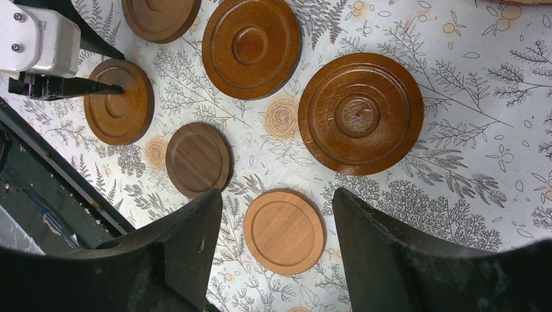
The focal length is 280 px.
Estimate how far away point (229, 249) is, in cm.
32.4
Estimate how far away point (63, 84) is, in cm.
25.6
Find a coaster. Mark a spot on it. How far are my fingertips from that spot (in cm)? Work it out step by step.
Where the fingertips would meet: pixel (277, 193), depth ≈ 14.9 cm
Coaster: pixel (361, 104), depth ≈ 25.4 cm
Forward = object depth - fingertip depth = 25.4 - 14.9 = 10.5 cm
Right of the fingertips ≈ 7.6 cm
Down from the fingertips ≈ -6.8 cm
Distance = √(forward² + right² + down²) = √(10.5² + 7.6² + (-6.8)²) = 14.6 cm
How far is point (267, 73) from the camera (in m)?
0.281
